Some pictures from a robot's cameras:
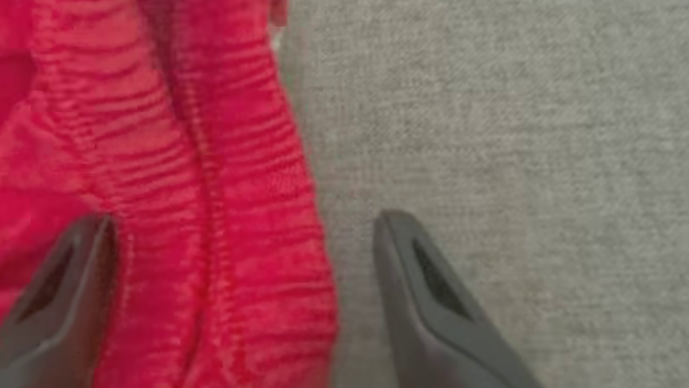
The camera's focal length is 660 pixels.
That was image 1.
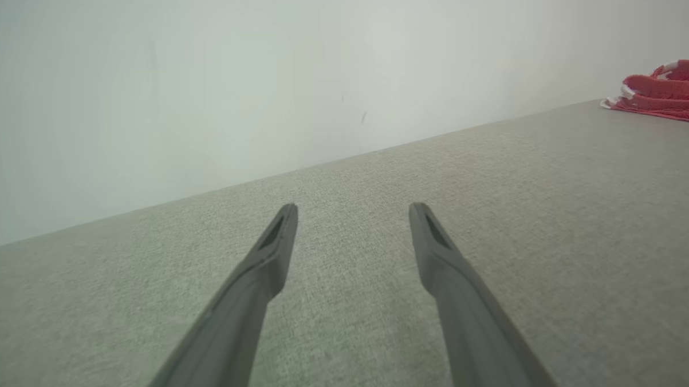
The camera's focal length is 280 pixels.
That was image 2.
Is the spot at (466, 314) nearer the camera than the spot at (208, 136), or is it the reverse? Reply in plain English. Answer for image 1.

Of the spot at (466, 314) and the spot at (208, 136), the lower depth value goes to the spot at (466, 314).

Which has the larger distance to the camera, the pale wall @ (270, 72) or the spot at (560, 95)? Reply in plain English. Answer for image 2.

Of the pale wall @ (270, 72) and the spot at (560, 95), the more remote from the camera is the spot at (560, 95).

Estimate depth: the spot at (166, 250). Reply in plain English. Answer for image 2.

The camera sees the spot at (166, 250) at a depth of 17.0 centimetres.

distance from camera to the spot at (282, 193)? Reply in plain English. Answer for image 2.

Relative to the camera, the spot at (282, 193) sits at a depth of 22.8 centimetres.

